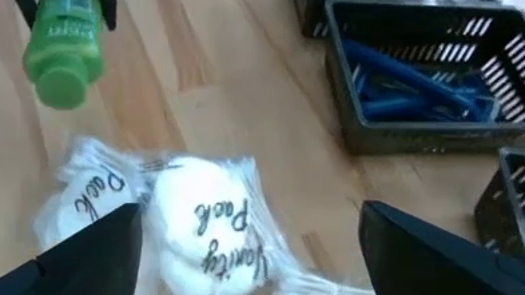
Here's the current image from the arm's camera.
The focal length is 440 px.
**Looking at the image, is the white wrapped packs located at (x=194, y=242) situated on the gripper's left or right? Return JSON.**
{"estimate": "left"}

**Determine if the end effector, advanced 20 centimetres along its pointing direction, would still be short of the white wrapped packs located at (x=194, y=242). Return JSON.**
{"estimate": false}

